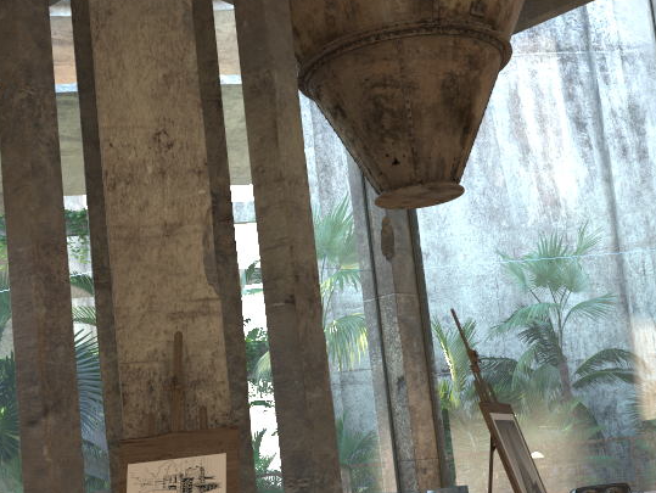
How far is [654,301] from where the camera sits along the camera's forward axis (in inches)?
2102

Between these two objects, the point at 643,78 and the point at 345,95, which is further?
the point at 643,78

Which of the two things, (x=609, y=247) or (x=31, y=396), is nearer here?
(x=31, y=396)

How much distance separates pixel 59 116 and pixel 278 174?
40.5m

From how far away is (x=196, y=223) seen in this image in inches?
251

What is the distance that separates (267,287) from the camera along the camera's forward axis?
7.99 metres

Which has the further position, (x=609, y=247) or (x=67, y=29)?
(x=609, y=247)

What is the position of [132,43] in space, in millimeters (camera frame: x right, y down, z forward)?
(-1191, -1227, 6562)

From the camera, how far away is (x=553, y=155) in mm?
55830

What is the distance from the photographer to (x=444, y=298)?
5176cm

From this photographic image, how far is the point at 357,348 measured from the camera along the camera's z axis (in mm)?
45430

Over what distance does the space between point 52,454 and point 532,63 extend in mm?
51573

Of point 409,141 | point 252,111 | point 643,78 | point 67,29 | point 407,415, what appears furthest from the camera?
point 643,78

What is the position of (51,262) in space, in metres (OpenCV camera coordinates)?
(-2.00, 0.12, 7.68)

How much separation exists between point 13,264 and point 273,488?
34.1 m

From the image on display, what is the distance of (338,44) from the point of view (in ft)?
30.8

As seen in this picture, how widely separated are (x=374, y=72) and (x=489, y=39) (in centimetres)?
108

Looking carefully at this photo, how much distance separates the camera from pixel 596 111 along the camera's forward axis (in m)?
56.1

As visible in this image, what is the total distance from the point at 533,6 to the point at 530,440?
127 feet

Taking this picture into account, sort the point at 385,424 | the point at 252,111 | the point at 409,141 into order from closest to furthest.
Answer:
the point at 252,111, the point at 409,141, the point at 385,424

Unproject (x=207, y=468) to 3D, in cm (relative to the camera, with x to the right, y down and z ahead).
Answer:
(-63, 116, 553)

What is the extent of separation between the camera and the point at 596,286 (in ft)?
177

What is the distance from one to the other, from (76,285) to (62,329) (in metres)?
39.4
